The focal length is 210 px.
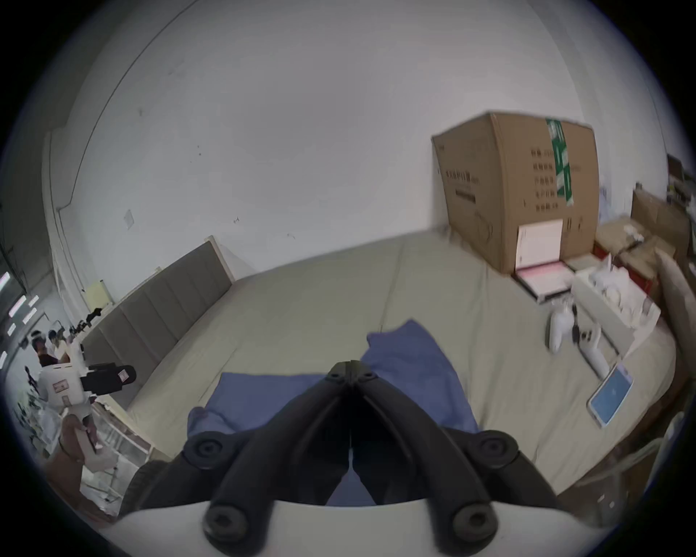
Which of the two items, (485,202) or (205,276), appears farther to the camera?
(205,276)

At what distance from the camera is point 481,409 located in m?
0.27

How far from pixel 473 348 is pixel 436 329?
10.6cm

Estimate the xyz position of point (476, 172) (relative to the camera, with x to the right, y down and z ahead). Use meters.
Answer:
(0.441, -0.362, 0.555)

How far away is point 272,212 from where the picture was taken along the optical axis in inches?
45.15

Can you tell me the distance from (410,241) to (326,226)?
1.580 feet

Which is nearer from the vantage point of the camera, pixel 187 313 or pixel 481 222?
pixel 481 222

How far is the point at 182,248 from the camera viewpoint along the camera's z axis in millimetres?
1327

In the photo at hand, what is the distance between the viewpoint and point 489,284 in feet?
1.76

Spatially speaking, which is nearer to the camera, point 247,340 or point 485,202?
point 485,202

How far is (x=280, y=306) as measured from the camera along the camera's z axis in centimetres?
81.2

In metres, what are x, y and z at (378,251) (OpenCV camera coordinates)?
(0.152, -0.135, 1.008)

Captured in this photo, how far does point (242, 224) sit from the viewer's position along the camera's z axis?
1196 mm

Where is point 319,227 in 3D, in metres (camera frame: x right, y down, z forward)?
(-0.166, -0.299, 1.170)

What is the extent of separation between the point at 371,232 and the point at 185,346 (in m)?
1.16

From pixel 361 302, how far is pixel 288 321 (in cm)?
26.6

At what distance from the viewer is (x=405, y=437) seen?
0.167ft

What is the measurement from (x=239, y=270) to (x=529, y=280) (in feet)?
5.31

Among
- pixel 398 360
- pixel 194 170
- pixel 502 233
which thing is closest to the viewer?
pixel 398 360

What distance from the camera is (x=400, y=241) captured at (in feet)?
3.41

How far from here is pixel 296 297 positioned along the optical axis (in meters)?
0.84

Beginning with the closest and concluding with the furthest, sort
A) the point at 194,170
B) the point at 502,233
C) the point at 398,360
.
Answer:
the point at 398,360 → the point at 502,233 → the point at 194,170

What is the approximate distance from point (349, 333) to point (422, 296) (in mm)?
248
